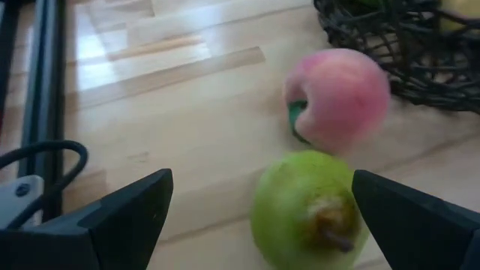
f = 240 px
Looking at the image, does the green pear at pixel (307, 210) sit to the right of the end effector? Yes.
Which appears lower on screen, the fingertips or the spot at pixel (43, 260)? The spot at pixel (43, 260).
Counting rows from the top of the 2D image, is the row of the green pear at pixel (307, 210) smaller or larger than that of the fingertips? Larger.
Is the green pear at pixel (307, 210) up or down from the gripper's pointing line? down
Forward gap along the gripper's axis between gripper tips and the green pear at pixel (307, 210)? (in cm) 0.5
